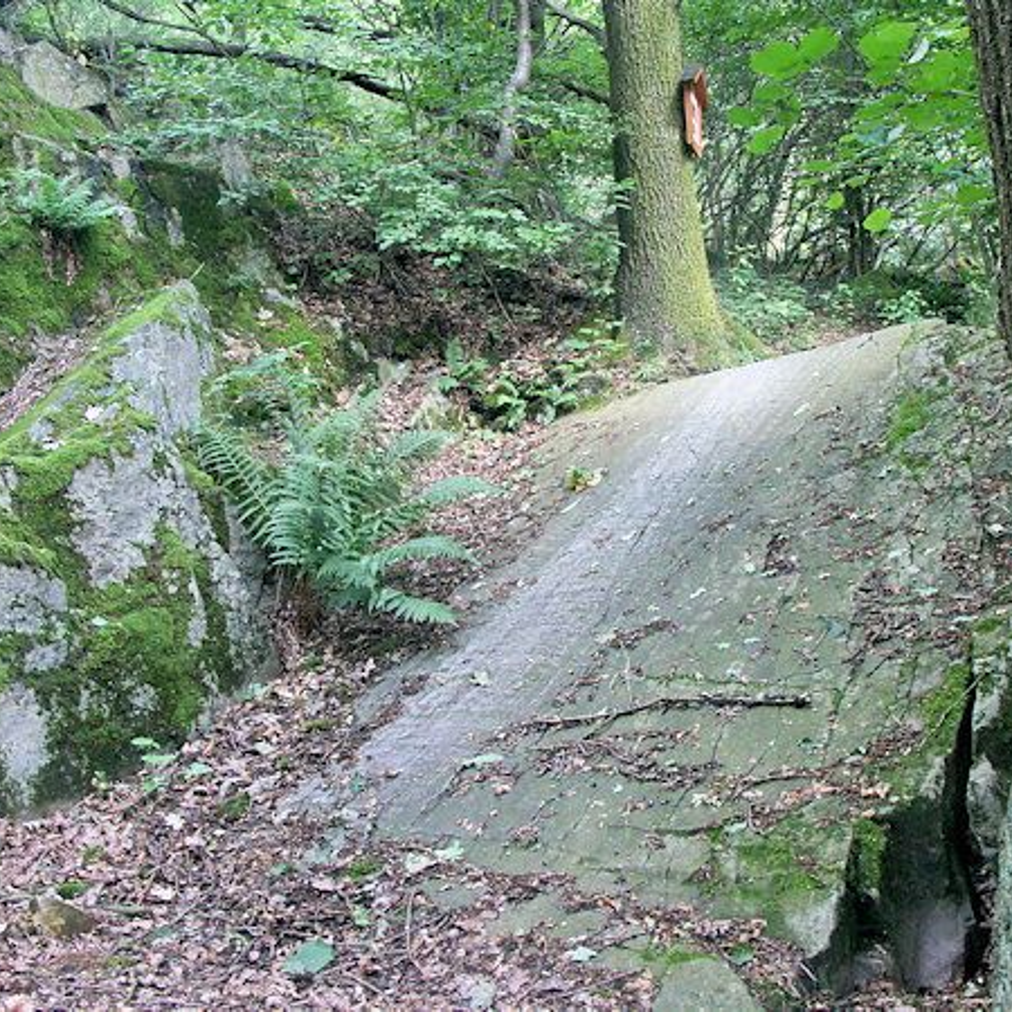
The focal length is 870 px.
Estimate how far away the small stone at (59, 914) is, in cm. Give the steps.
Edges: (31, 905), (94, 926)
Actual span: about 25.6 cm
Apparent span = sqrt((94 - 31)^2 + (926 - 905)^2) = 66 px
Depth = focal length * actual span / apparent span = 870 * 25.6 / 66 = 337.5 cm
